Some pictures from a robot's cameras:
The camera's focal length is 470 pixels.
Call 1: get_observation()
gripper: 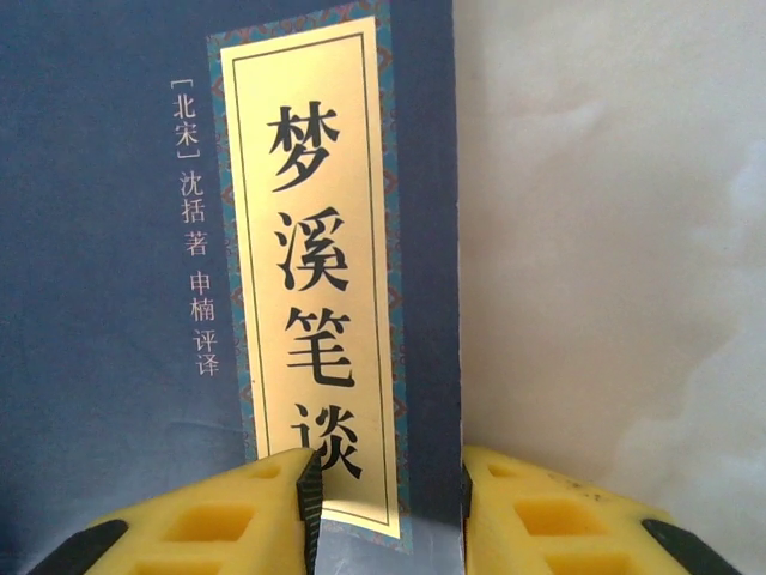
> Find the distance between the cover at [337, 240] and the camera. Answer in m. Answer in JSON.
{"answer_m": 0.08}
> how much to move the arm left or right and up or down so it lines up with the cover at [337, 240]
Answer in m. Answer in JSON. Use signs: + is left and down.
{"left_m": 0.01, "down_m": -0.04}
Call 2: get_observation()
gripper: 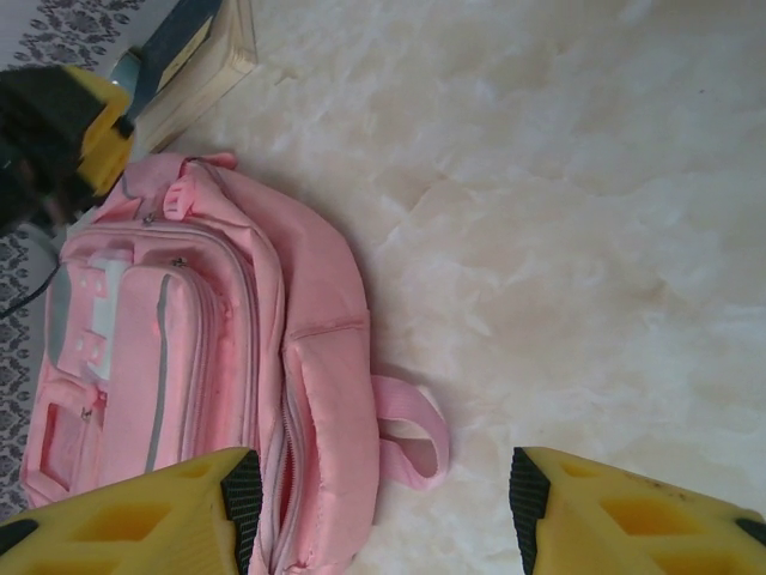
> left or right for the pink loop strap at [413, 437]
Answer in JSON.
{"answer": "right"}
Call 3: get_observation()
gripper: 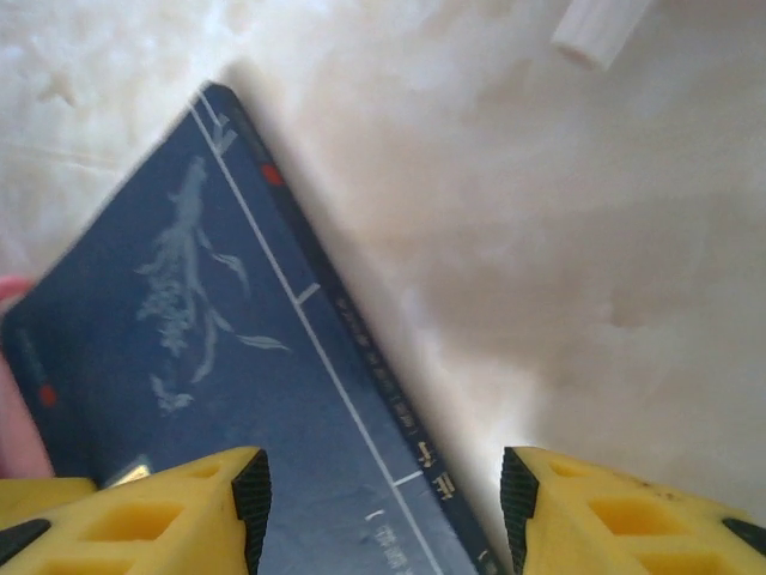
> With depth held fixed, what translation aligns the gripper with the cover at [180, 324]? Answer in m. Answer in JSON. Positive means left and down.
{"left_m": 0.06, "down_m": -0.01}
